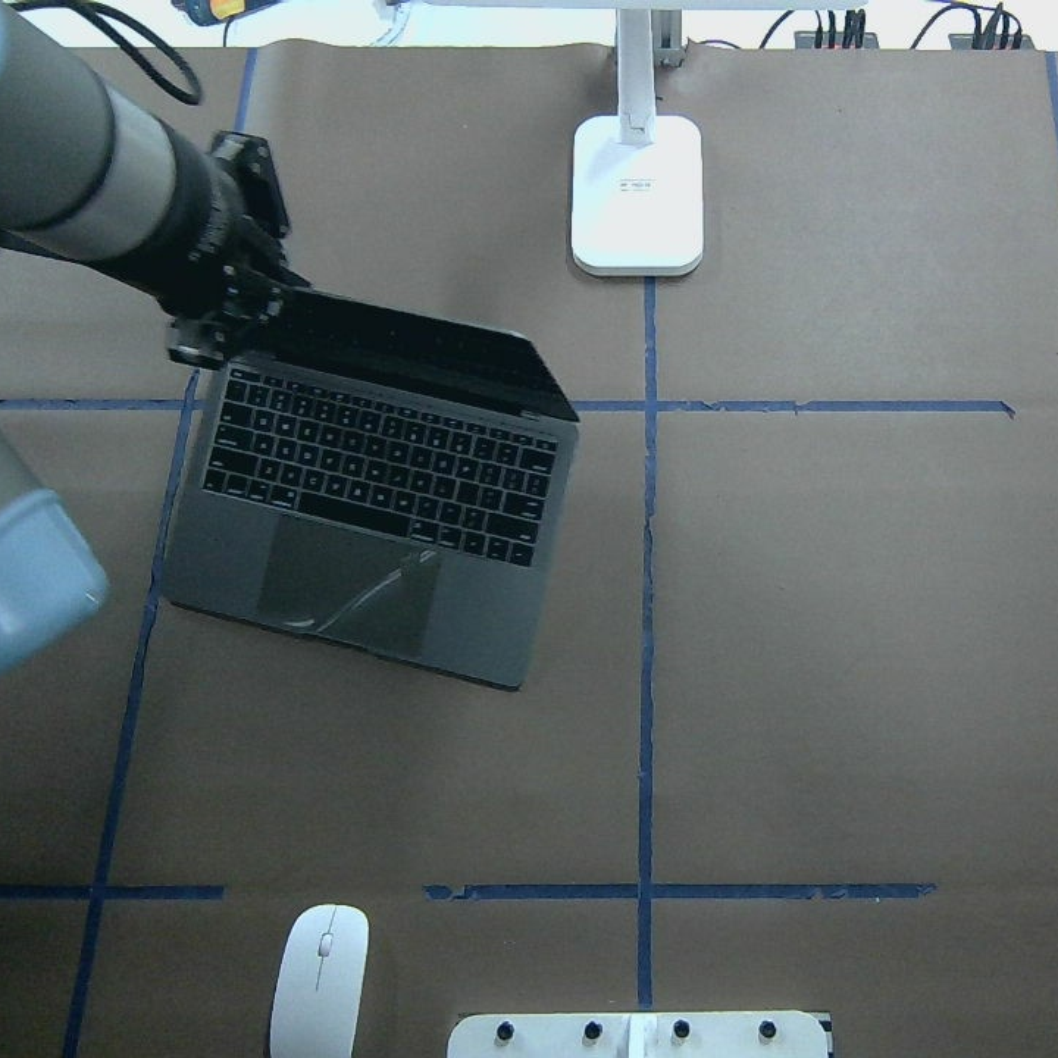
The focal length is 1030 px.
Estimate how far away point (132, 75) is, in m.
1.02
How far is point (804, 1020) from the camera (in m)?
0.71
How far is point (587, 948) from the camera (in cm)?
74.0
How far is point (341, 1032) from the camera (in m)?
0.70
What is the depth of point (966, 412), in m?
0.90
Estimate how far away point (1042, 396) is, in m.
0.90
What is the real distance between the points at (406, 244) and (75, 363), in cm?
30.6
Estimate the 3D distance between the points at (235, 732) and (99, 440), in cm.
29.5
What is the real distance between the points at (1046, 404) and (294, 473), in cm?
63.9
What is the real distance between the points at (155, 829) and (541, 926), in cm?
29.9
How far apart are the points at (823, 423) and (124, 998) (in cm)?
69.2
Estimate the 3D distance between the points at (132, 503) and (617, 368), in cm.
42.3
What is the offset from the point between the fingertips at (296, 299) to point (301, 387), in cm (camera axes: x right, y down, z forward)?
-6.5, 2.9, 18.9
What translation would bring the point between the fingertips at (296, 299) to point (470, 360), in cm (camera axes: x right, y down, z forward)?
7.1, 0.7, 18.9
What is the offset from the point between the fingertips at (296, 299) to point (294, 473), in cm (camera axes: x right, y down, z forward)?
-7.0, 9.8, 18.7
